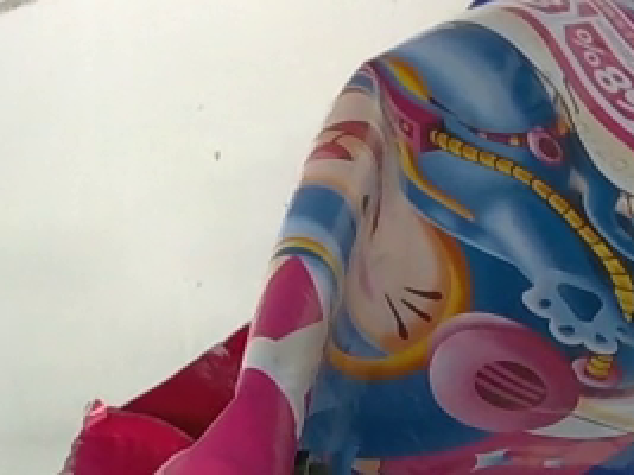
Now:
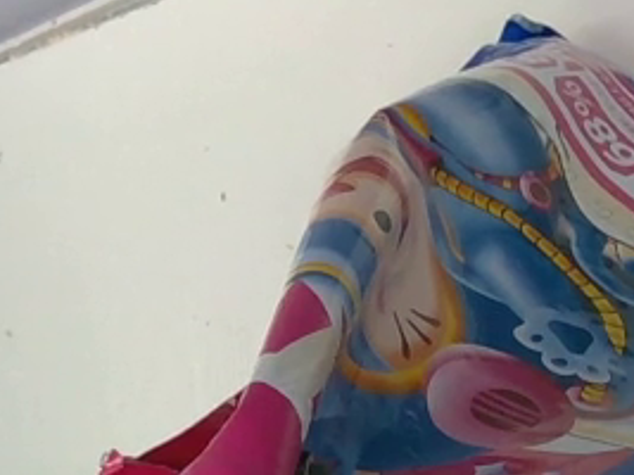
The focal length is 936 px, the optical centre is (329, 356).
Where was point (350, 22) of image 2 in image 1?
out of view
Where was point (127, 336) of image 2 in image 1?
[114, 299]
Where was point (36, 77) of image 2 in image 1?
[21, 34]
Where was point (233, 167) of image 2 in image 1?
[228, 125]
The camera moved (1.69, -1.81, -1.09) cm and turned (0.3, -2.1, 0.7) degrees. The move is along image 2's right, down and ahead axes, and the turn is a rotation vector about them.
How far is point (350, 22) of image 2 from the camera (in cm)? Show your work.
Match in image 1: out of view, so can't triangulate
Estimated depth: about 51.1 cm
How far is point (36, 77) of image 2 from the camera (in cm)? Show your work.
Match in image 1: (21, 34)
Lens distortion: small
Corrected for the turn = (21, 34) rotated by (-0.3, 2.1, -0.7) degrees = (55, 47)
Shift in y = 47 - 77 = -30 px
Pixels from centre = 47 - 356 = -309 px
Depth = (focal length * move down - pixels from centre * move ahead) / shift = (936 * (-1.81) - (-309) * (-1.09)) / (-30) = (-1694.16 - 336.81) / (-30) = -2030.97 / (-30) = 67.7 cm
